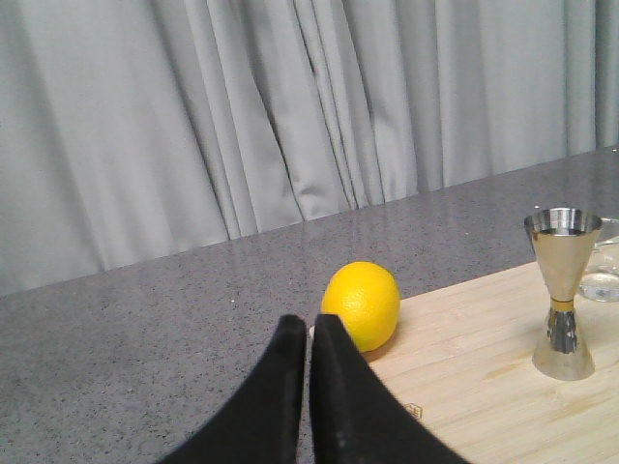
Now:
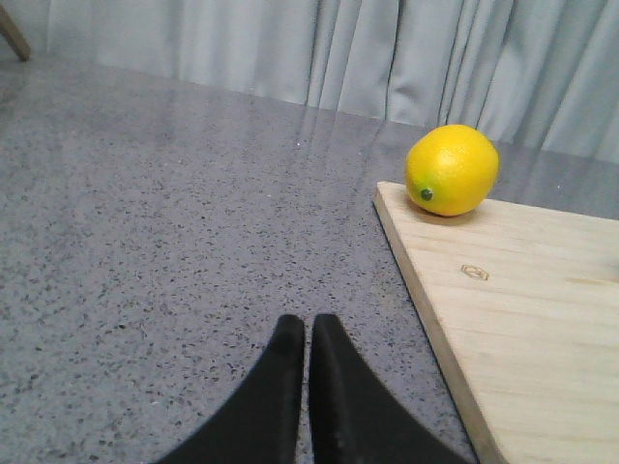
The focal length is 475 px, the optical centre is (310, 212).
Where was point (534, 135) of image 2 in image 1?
[434, 178]
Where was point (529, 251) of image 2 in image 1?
[451, 355]
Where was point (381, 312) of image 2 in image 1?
out of view
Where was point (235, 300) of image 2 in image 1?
out of view
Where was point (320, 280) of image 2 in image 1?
out of view
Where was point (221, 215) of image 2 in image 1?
hidden
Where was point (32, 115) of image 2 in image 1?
out of view
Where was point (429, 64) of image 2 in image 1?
[319, 163]
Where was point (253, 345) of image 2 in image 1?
out of view
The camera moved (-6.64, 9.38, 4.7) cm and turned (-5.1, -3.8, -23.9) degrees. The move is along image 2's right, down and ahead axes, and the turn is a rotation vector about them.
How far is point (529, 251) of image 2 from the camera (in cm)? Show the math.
Same point in image 1: (451, 355)
Lens distortion: small
With the camera's turn undone = (451, 355) rotated by (5.1, 3.8, 23.9) degrees = (419, 364)
Disparity in y = 364 - 251 = 113 px
Pixels from centre = 364 - 212 = 152 px
Depth = (focal length * move down - pixels from centre * move ahead) / disparity = (475 * 9.38 - 152 * 4.7) / 113 = (4455.5 - 714.4) / 113 = 3741.1 / 113 = 33.1 cm
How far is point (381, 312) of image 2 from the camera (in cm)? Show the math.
Same point in image 1: out of view, so can't triangulate
Depth ~ 27.1 cm
